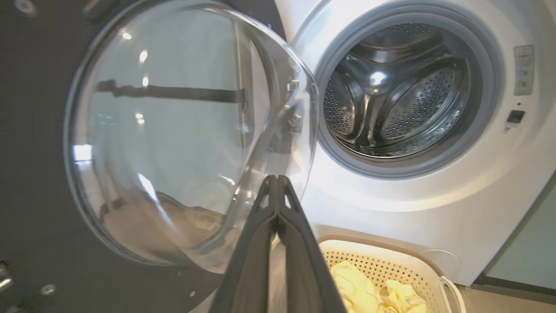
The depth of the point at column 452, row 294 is 15.4 in.
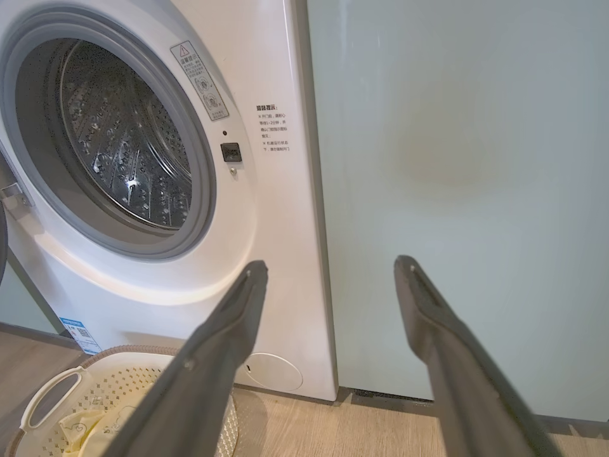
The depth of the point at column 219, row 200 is 16.3 in.
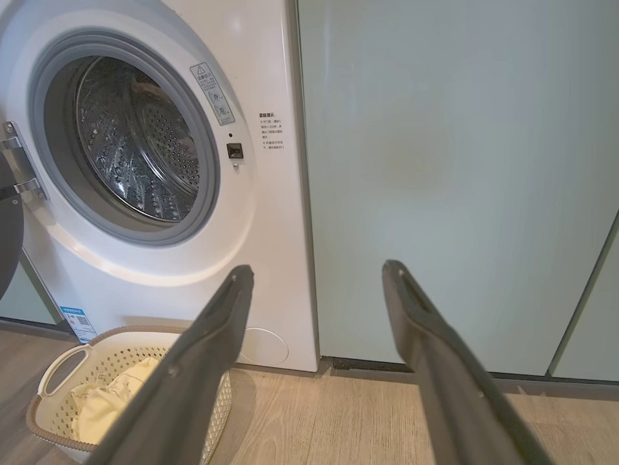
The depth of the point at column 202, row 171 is 19.1 in.
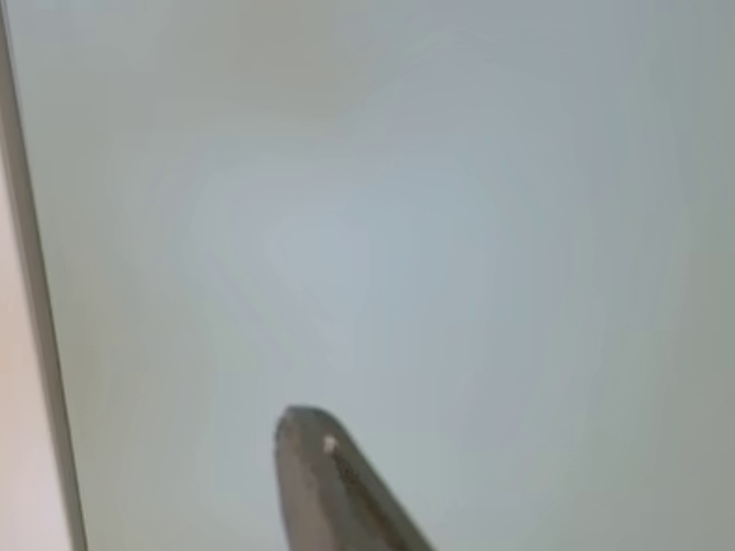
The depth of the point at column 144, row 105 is 16.7 in.
